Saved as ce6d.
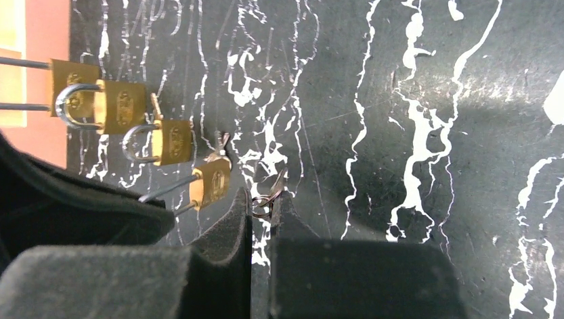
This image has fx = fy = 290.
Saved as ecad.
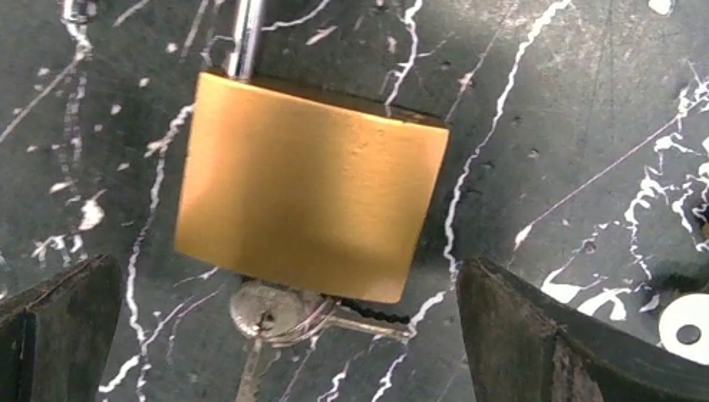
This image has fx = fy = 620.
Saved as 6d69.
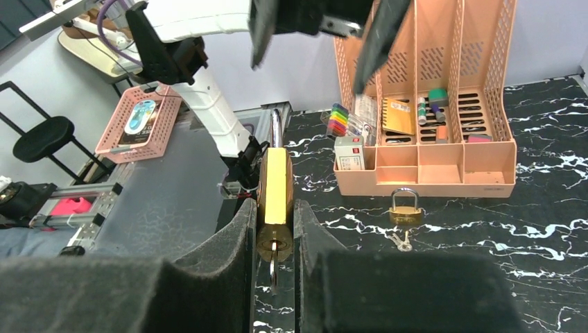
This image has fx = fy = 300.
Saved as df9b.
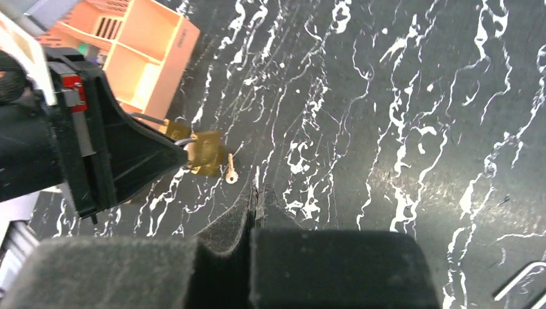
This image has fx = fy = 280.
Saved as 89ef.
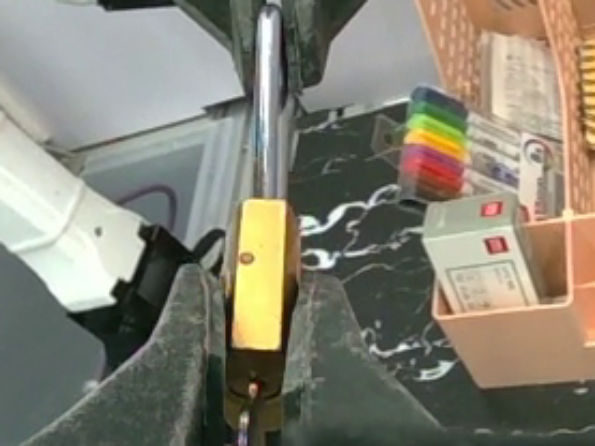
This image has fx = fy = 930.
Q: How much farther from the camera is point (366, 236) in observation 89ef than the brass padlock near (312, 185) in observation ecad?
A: 0.614 meters
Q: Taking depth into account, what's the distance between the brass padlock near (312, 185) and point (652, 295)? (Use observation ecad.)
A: 0.094 meters
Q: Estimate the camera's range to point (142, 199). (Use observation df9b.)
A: 0.469 meters
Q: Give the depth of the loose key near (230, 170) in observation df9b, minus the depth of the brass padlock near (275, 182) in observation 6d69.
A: 0.265 meters
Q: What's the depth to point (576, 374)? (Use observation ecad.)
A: 0.086 meters
